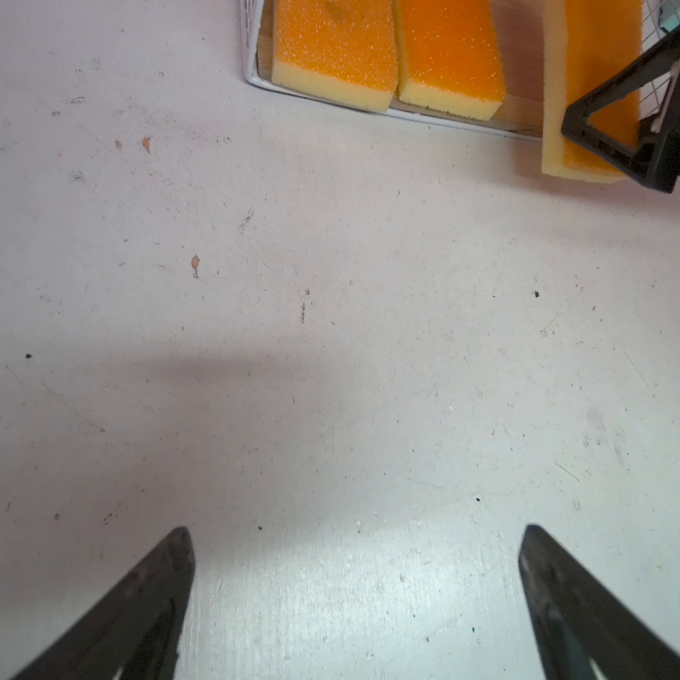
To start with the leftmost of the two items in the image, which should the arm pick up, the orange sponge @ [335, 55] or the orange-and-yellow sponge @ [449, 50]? The orange sponge.
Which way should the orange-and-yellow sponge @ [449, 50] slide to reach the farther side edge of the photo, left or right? Left.
